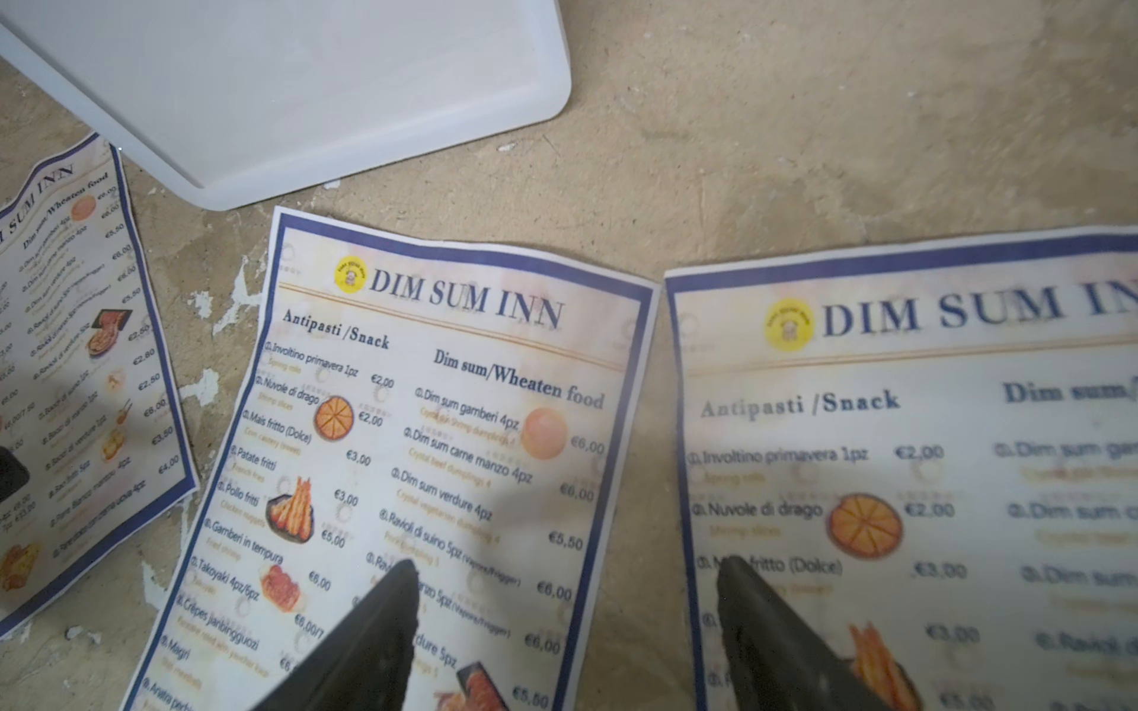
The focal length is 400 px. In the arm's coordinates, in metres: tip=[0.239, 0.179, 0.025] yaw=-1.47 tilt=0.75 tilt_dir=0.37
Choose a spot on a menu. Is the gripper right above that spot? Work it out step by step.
Menu: pixel (910, 386)
Spot straight below the gripper: (583, 566)
Offset right in the image ≈ 0.085 m
Offset up in the image ≈ 0.044 m
Image right, in the arm's axes = (cos(yaw), sin(yaw)) = (cos(-1.47), sin(-1.47)) = (0.101, -0.995)
Image up, in the arm's axes = (-sin(yaw), cos(yaw)) = (0.995, 0.101)
Move = offset right × image right + offset up × image up = 0.085 × (0.101, -0.995) + 0.044 × (0.995, 0.101) = (0.052, -0.080) m
Target = tip + move = (0.239, 0.179) + (0.052, -0.080) = (0.291, 0.099) m
Distance to move = √(0.052² + (-0.080)²) = 0.095 m
Lined up (within 0.02 m)? 0.095 ≥ 0.02, so no
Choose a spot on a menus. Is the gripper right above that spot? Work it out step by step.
Menus: pixel (432, 420)
Spot straight below the gripper: (583, 566)
Offset right in the image ≈ -0.049 m
Offset up in the image ≈ 0.037 m
Image right, in the arm's axes = (cos(yaw), sin(yaw)) = (cos(-1.47), sin(-1.47)) = (0.101, -0.995)
Image up, in the arm's axes = (-sin(yaw), cos(yaw)) = (0.995, 0.101)
Move = offset right × image right + offset up × image up = -0.049 × (0.101, -0.995) + 0.037 × (0.995, 0.101) = (0.032, 0.052) m
Target = tip + move = (0.239, 0.179) + (0.032, 0.052) = (0.271, 0.231) m
Distance to move = √(0.032² + 0.052²) = 0.061 m
Lined up (within 0.02 m)? 0.061 ≥ 0.02, so no
